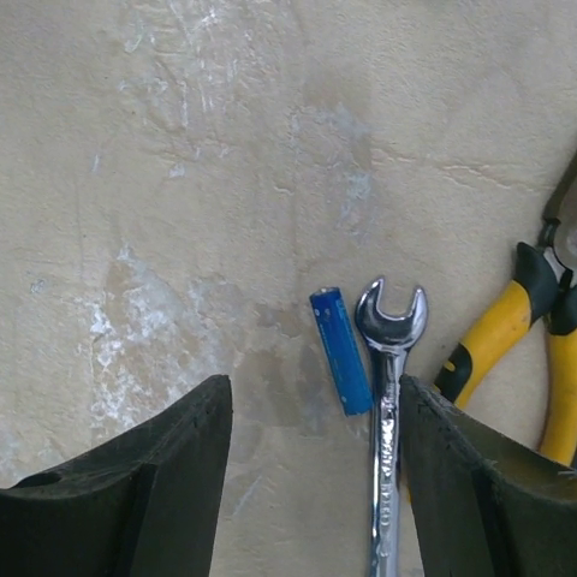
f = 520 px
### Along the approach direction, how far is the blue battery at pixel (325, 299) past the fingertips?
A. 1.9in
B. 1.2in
B.

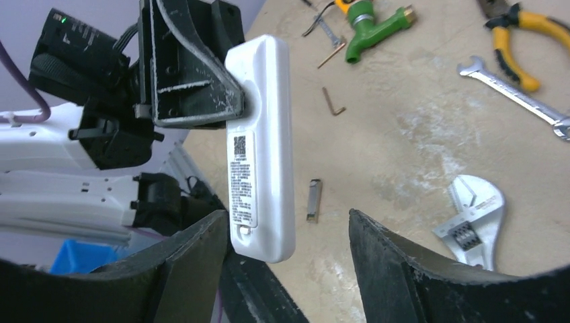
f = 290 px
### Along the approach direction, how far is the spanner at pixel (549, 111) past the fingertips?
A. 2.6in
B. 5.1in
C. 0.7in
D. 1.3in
B.

